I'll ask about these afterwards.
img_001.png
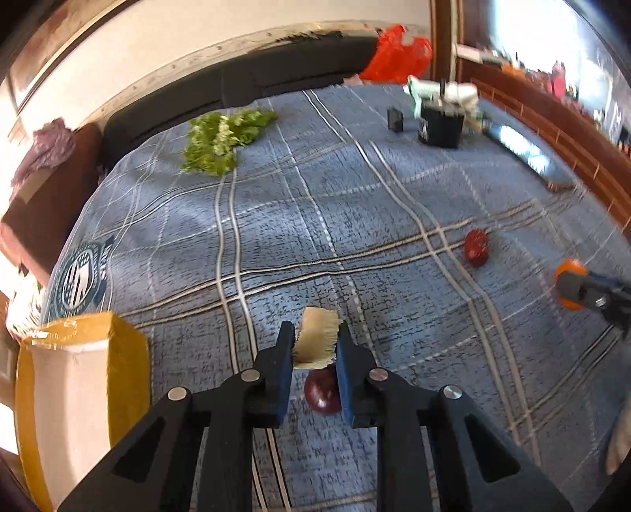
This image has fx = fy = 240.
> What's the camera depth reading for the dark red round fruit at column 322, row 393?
108 mm
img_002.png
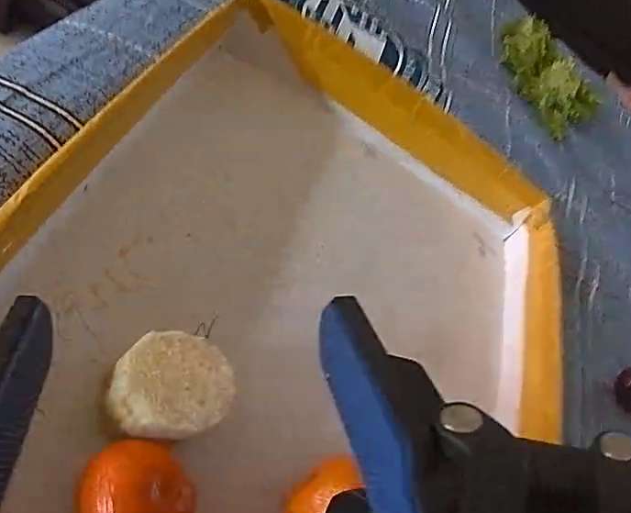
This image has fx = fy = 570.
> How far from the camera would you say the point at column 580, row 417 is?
314 mm
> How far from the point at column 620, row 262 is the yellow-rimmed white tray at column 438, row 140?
234 mm
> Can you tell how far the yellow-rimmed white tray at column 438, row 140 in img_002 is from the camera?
332 mm
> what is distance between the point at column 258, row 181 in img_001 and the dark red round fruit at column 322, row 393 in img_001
209 mm
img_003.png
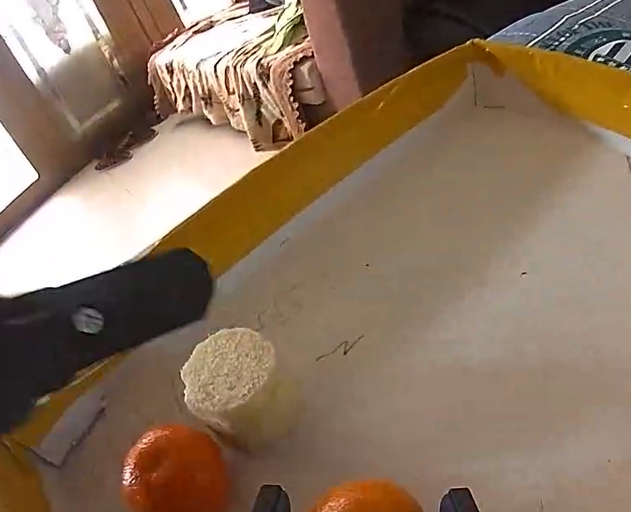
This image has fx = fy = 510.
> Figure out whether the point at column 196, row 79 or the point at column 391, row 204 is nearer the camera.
the point at column 391, row 204
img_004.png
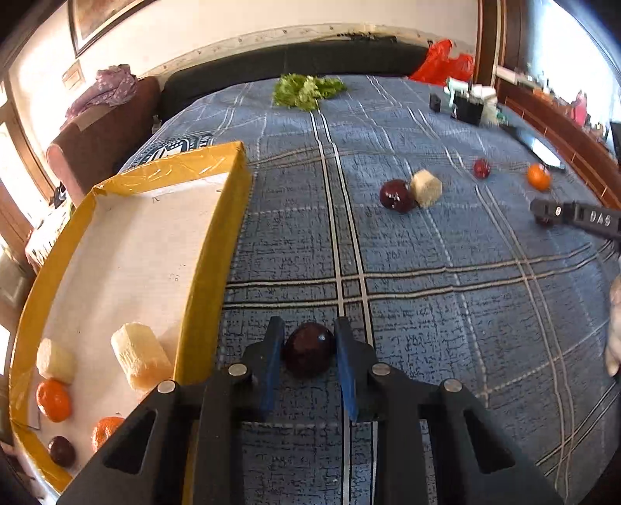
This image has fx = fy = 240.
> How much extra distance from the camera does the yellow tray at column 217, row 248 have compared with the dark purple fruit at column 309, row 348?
30 mm
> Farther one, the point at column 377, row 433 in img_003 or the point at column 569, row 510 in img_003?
the point at column 377, row 433 in img_003
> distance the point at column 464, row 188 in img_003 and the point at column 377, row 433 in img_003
125 mm
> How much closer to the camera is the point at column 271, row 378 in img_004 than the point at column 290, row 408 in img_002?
134 mm
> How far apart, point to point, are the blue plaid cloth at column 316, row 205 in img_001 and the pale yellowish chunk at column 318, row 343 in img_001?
126 mm
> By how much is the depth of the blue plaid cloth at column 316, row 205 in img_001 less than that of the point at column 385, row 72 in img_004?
826 mm
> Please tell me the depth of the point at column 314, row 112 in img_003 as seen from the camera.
1586 mm
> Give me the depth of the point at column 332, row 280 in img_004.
151 mm
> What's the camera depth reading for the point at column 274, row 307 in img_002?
234 mm
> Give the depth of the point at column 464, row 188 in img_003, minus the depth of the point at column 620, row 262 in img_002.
-209 mm
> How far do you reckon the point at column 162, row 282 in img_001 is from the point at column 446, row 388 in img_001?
209 mm
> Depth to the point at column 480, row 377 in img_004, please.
101 mm
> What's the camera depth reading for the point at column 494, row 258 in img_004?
148 mm
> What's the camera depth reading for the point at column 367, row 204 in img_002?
302 mm
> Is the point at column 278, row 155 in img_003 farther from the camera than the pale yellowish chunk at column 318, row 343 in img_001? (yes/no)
yes
